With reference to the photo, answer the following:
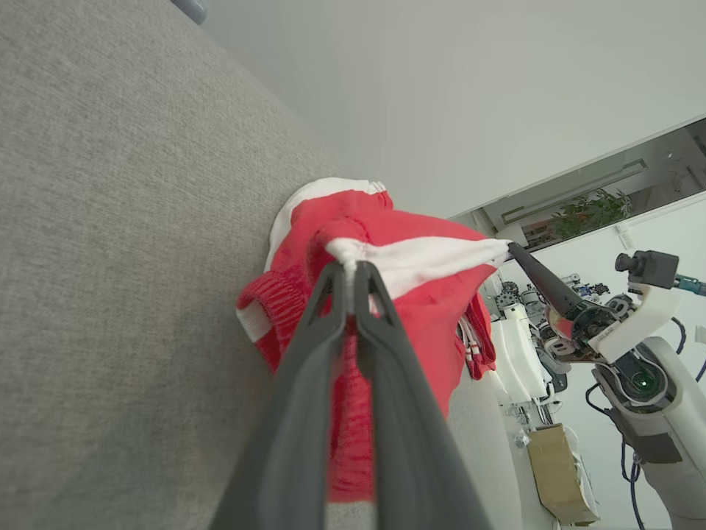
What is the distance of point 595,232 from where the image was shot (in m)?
3.67

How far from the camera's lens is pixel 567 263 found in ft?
12.27

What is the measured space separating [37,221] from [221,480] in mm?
112

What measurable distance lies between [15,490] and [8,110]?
117mm

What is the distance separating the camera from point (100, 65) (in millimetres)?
148

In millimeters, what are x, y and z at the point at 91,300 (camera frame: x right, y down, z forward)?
(-87, 12, 114)

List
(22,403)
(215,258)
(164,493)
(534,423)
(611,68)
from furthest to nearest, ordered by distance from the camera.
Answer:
(534,423) → (611,68) → (215,258) → (164,493) → (22,403)

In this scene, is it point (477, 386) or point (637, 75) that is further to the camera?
point (637, 75)

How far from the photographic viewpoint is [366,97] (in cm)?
69.6

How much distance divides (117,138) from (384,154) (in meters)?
0.77

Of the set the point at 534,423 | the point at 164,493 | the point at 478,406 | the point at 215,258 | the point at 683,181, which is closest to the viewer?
the point at 164,493

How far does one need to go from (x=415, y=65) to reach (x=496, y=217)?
4.96 m

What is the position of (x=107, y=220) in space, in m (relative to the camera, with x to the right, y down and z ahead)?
(-0.092, -0.017, 0.128)

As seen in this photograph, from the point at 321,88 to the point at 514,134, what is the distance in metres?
0.50

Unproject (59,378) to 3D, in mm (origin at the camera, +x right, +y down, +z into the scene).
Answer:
(-86, 34, 100)

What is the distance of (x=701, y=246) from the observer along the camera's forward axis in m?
3.20

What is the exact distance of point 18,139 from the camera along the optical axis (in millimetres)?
109

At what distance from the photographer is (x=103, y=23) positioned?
15.9cm

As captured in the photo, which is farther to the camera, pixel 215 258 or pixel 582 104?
pixel 582 104

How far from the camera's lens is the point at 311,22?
54.1cm

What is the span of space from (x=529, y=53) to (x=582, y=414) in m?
3.58

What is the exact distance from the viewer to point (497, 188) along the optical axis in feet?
3.55

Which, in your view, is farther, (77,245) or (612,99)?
(612,99)
